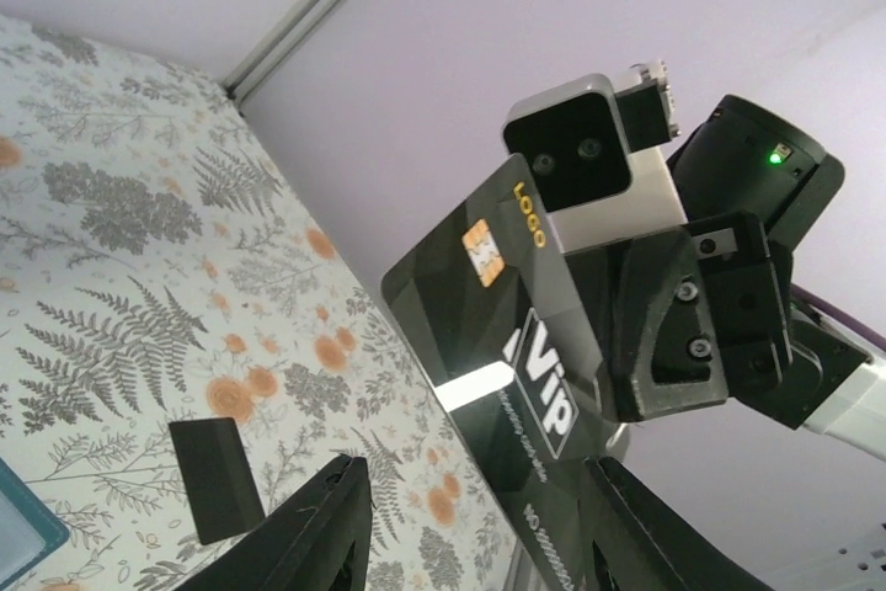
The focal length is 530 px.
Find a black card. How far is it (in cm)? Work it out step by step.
Pixel: (228, 511)
Edges: (201, 420), (234, 534)
Apparent size = sqrt((234 - 201)**2 + (534 - 420)**2) = 119 px
True size ~ 8.2 cm
Depth = focal length * true size / apparent size = 530 * 8.2 / 119 = 36.5 cm
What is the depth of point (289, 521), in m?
0.07
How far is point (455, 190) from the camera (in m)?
0.71
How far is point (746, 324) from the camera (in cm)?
20.6
